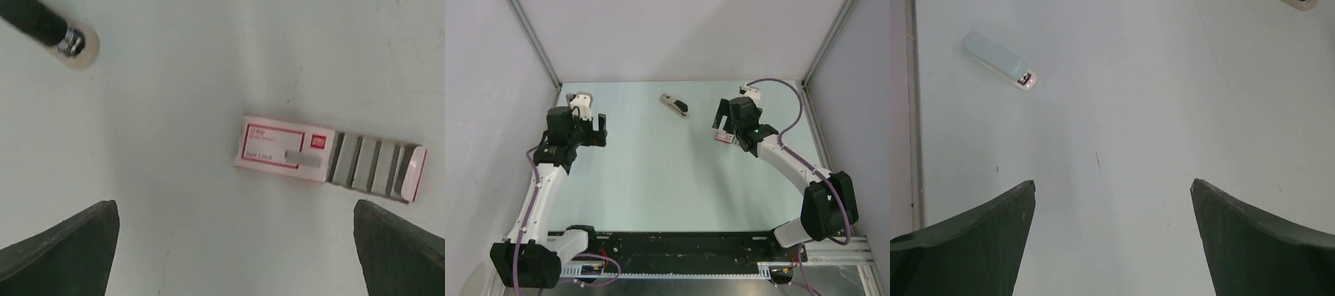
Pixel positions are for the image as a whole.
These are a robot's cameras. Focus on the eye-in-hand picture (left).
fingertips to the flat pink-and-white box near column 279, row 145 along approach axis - 118 millimeters
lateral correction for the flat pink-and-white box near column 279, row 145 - right
